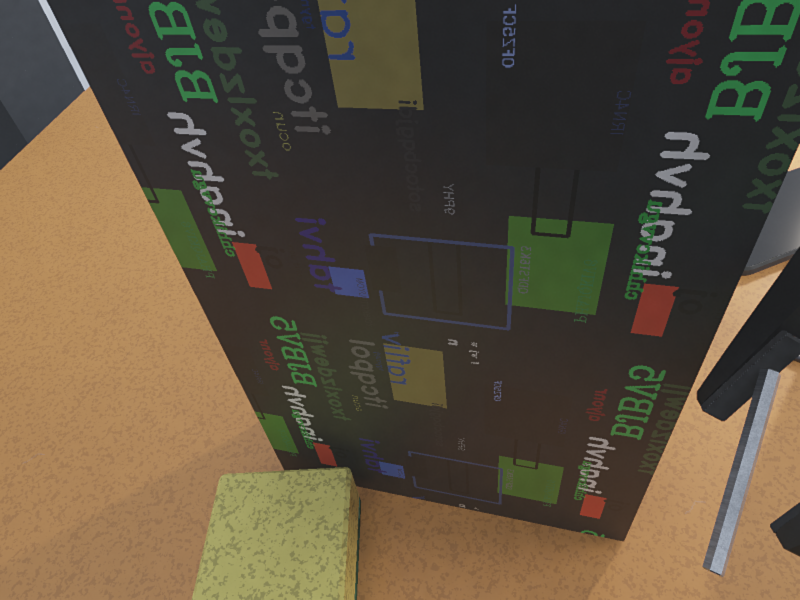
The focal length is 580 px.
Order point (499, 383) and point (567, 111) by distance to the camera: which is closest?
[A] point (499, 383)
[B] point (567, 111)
B
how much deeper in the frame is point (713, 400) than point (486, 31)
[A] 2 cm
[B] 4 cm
A
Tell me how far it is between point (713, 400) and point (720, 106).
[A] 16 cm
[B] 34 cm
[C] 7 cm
C
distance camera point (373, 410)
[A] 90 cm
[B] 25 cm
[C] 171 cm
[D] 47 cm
B
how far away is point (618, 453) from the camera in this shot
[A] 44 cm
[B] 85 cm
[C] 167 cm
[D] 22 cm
D
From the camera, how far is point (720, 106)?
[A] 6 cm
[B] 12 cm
B
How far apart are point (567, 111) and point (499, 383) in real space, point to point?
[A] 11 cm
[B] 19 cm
A
